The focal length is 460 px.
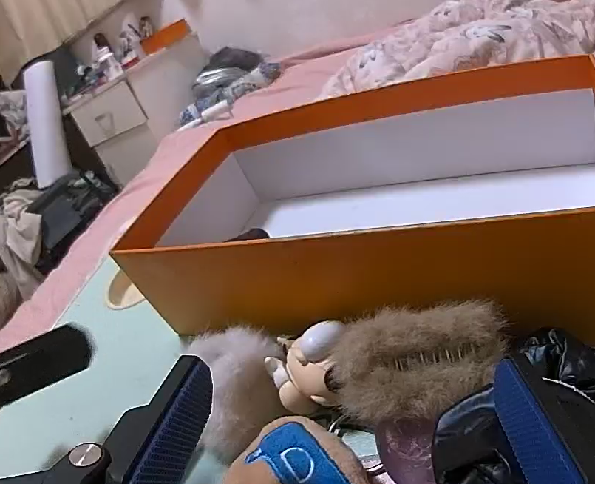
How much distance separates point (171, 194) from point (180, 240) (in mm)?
28

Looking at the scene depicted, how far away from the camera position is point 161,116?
150.8cm

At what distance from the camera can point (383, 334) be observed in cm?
14.3

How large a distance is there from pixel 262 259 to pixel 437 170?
145 millimetres

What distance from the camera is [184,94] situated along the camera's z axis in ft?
5.180

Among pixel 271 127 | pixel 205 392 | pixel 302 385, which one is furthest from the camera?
pixel 271 127

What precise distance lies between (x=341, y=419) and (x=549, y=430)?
0.108 metres

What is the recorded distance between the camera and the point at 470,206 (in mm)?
242

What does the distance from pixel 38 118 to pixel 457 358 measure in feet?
6.058

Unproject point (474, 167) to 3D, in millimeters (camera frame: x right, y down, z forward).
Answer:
(107, -45, 258)

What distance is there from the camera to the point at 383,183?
0.963ft

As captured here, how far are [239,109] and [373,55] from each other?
0.560 m

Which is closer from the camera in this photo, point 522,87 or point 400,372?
point 400,372

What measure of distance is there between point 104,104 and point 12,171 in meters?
0.691

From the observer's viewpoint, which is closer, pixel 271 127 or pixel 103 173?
pixel 271 127

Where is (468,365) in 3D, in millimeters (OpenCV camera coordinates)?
(52, 39, 131)

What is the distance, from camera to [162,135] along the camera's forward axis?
59.53 inches

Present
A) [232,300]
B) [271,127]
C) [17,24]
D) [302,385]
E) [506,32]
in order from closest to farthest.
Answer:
[302,385], [232,300], [271,127], [506,32], [17,24]

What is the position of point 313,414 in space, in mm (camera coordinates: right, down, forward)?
(5, 67, 168)

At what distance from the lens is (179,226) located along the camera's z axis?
0.267 m

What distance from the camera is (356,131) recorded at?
0.278 metres

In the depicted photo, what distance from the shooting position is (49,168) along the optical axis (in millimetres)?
1592

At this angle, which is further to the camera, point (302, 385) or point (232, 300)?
point (232, 300)
